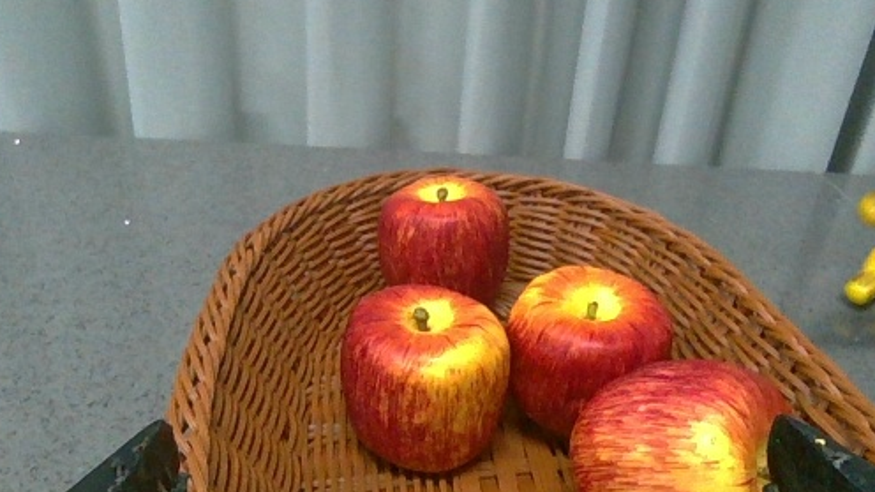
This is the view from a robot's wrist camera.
Which is horizontally closer to the right edge of the image, the red apple at [426, 350] or the red-yellow apple at [669, 441]?
Answer: the red-yellow apple
Someone told to hand over the right one of the red-yellow apple at [669, 441] and the red apple at [426, 350], as seen in this photo, gives the red-yellow apple at [669, 441]. Was that wrong?
Answer: no
Ranked by vertical place in the image, with rank 1 nearest the top edge, which of the red apple at [426, 350] or the red-yellow apple at [669, 441] has the higher-numbered rank?
Answer: the red-yellow apple
